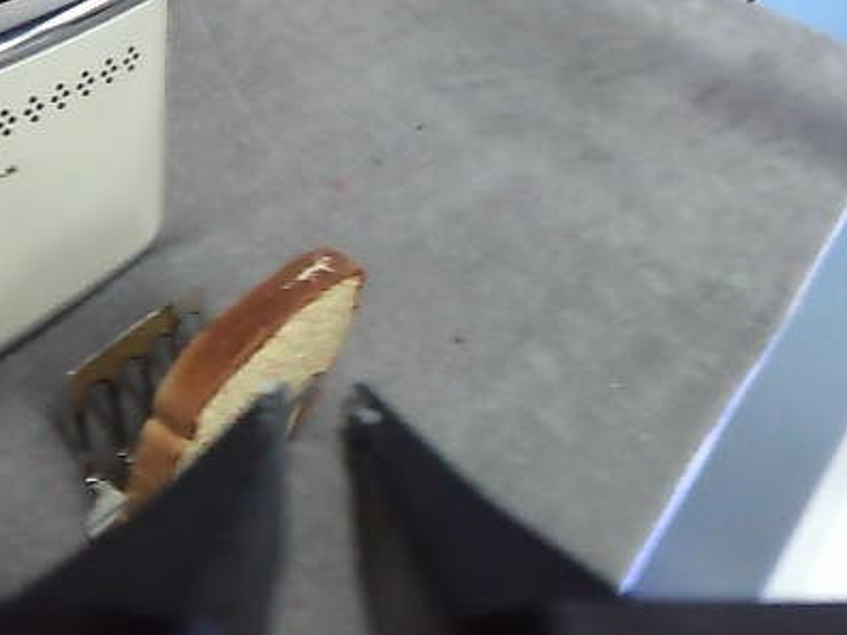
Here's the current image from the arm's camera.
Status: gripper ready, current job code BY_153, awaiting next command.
- Is the bread at pixel (253, 355) within a radius of 80 mm around the gripper fingertips? Answer yes or no.
- No
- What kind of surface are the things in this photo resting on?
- They are resting on a flat, mottled grey surface.
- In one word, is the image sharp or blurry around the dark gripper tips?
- Blurry
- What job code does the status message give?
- The status message gives the job code BY_153.
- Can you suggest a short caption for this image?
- Gripper reaching towards a slice of bread
